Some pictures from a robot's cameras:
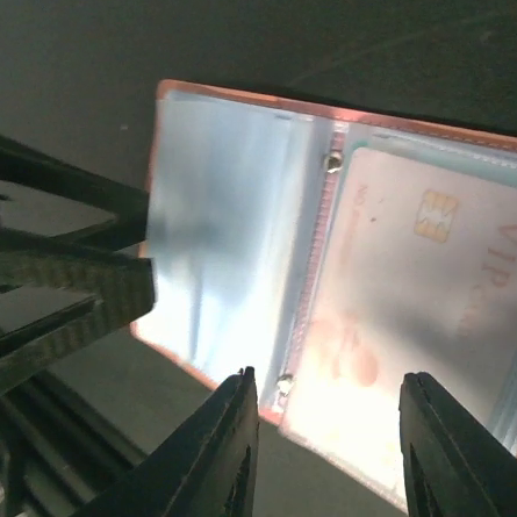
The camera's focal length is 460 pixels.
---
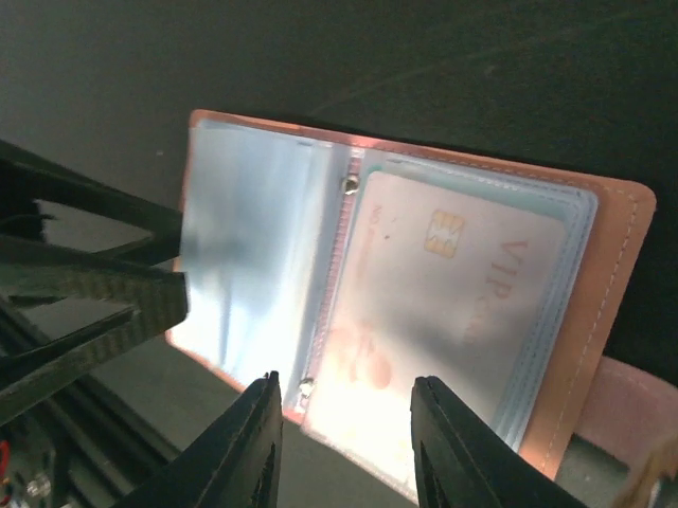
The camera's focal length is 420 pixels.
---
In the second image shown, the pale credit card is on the right.
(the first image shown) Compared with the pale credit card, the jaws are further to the left in the image.
